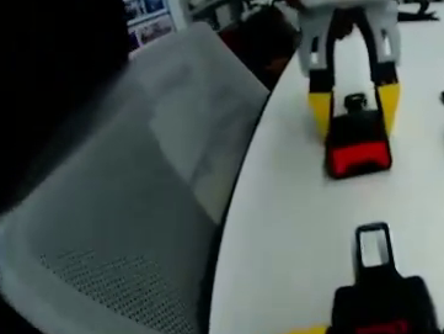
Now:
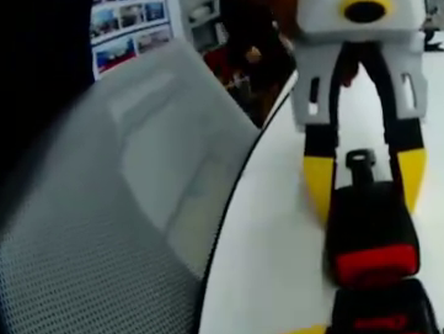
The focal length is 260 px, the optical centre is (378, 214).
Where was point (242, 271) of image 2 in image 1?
[261, 182]
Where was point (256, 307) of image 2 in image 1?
[271, 202]
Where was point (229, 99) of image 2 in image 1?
[243, 68]
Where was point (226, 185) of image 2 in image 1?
[246, 133]
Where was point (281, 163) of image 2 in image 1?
[290, 112]
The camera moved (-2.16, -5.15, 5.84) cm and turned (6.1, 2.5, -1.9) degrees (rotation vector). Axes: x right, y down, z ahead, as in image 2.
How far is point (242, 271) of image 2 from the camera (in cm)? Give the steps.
In image 1: (261, 182)
Lens distortion: too large to triangulate
Depth by eye ≈ 16.6 cm
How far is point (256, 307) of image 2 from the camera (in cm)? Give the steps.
In image 1: (271, 202)
Lens distortion: too large to triangulate
Depth by eye ≈ 14.6 cm
